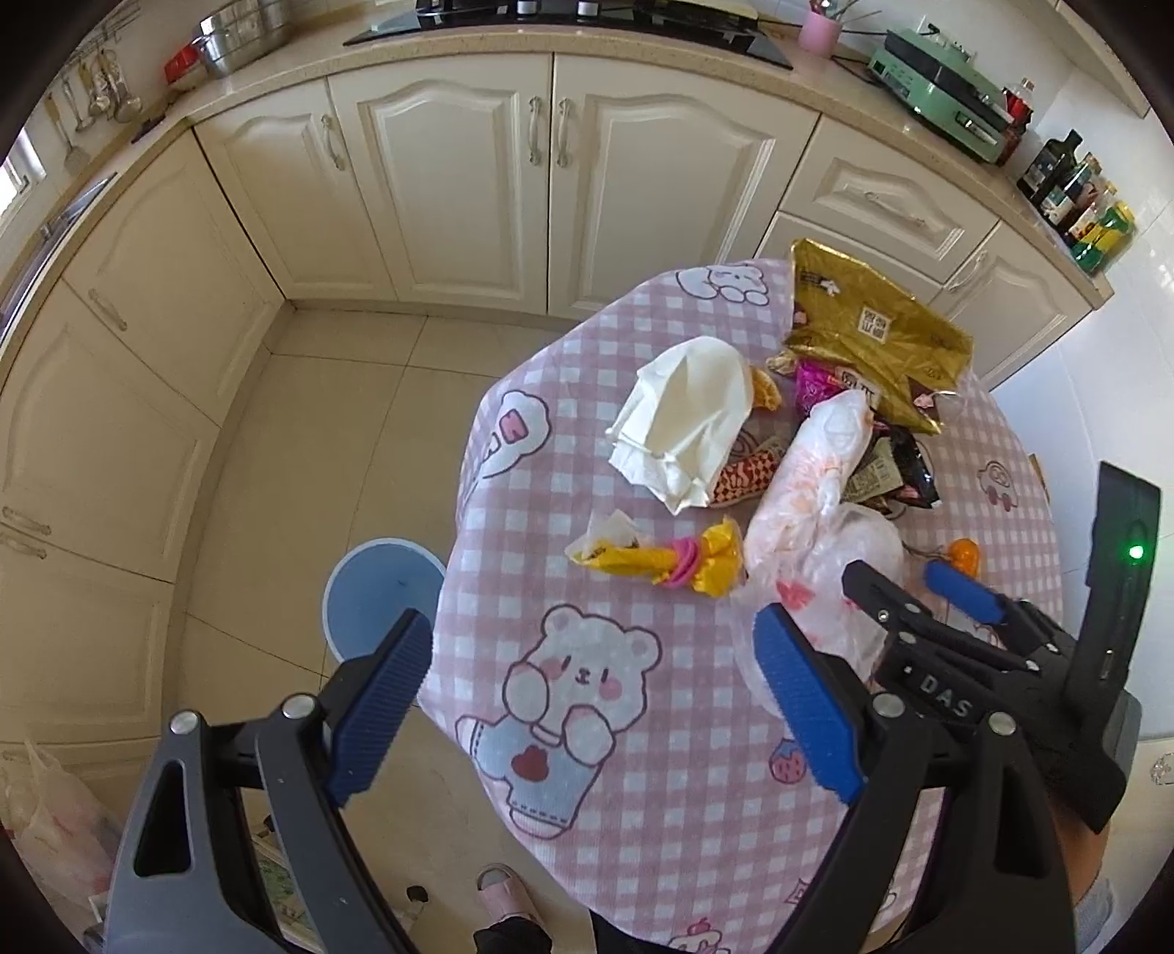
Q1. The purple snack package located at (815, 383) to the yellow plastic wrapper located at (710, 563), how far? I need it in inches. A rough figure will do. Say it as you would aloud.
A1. Six inches

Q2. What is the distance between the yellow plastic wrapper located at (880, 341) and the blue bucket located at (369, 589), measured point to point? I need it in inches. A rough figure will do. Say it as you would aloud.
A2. Thirty-four inches

